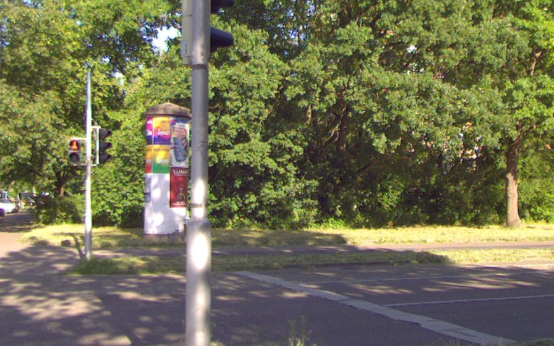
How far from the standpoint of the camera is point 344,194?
25583mm

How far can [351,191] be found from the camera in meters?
26.3

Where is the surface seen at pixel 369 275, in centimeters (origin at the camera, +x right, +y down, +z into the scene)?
(188, 201, 1224)

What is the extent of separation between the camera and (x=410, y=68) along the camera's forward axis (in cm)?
2201

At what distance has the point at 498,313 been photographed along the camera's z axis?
794 centimetres

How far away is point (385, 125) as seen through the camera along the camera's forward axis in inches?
842

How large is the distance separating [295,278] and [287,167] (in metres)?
13.0

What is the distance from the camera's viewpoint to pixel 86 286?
10.5m

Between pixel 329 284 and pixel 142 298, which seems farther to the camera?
pixel 329 284

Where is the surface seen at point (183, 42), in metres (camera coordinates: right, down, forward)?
(-0.60, -0.81, 3.97)

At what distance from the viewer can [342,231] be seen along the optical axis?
21498mm

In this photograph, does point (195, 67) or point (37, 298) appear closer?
point (195, 67)

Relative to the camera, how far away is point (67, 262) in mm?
14165

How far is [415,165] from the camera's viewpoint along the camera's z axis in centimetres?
3660

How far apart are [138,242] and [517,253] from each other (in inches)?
451

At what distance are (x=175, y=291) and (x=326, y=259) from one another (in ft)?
21.3

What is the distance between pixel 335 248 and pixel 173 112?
6.44 meters

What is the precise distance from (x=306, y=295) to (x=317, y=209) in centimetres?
1668

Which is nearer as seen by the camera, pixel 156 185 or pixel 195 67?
pixel 195 67

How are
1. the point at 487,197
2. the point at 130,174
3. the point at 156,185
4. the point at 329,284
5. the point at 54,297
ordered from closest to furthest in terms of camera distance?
the point at 54,297 → the point at 329,284 → the point at 156,185 → the point at 130,174 → the point at 487,197

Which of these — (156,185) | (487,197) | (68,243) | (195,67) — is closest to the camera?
(195,67)

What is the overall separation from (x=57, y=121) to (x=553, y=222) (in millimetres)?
25145

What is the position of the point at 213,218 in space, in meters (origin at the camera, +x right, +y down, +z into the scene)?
(-2.71, 1.90, 26.19)
